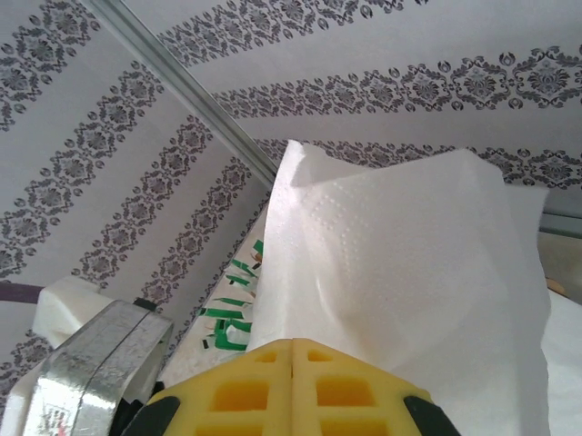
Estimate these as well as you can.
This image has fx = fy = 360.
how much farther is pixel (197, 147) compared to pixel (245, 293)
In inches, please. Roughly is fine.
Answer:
13 inches
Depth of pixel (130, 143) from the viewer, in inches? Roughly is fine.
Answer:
26 inches
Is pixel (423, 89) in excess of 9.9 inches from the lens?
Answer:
yep
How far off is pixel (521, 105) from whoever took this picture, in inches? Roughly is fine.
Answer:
14 inches
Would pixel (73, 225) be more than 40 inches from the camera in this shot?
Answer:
nope
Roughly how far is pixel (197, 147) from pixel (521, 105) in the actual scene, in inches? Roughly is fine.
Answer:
23 inches
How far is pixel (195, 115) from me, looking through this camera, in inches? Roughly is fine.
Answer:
29 inches
